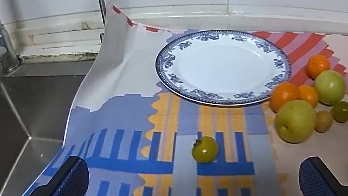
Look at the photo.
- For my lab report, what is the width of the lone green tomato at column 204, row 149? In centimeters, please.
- Close to 2.9 cm.
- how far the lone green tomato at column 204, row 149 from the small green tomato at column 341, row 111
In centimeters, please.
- Approximately 18.8 cm.
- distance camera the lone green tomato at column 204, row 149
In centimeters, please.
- It's 26.0 cm away.
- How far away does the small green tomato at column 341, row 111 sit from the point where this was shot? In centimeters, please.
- About 29.7 cm from the camera.
